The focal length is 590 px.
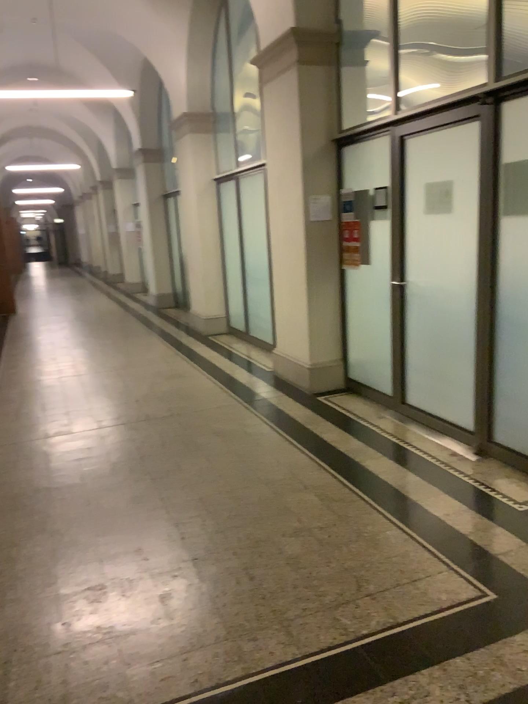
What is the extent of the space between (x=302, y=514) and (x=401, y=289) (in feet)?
6.18

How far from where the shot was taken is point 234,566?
266 centimetres

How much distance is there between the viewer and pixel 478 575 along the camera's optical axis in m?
2.48

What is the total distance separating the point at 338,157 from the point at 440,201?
139 centimetres

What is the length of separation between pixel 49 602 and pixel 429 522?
180cm

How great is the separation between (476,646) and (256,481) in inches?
65.5

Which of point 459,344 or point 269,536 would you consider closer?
point 269,536

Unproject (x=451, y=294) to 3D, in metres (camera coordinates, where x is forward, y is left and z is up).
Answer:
(3.75, -1.20, 0.32)

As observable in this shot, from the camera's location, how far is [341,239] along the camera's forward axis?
4895 mm

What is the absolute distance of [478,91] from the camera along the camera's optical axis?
130 inches

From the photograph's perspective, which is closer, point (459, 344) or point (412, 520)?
point (412, 520)

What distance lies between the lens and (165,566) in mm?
2682

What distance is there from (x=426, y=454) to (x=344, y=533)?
1109 millimetres

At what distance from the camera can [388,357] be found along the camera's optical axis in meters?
4.49

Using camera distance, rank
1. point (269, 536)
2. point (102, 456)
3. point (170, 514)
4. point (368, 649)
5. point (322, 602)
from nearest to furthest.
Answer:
point (368, 649) → point (322, 602) → point (269, 536) → point (170, 514) → point (102, 456)

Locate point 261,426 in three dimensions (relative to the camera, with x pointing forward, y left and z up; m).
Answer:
(4.47, 0.01, -0.63)

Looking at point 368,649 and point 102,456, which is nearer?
point 368,649

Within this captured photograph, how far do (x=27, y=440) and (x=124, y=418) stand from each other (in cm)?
75

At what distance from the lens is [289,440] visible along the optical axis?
4168mm

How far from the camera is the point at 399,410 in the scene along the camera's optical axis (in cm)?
447

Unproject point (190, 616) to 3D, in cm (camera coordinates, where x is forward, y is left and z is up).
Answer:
(234, 29, -108)

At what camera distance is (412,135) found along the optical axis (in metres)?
3.89

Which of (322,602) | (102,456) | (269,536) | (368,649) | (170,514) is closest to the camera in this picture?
(368,649)
